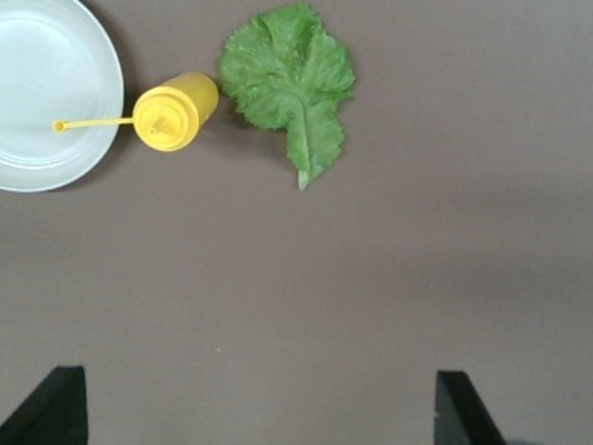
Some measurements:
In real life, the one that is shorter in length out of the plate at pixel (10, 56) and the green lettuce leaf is the green lettuce leaf.
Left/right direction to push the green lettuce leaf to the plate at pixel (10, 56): left.
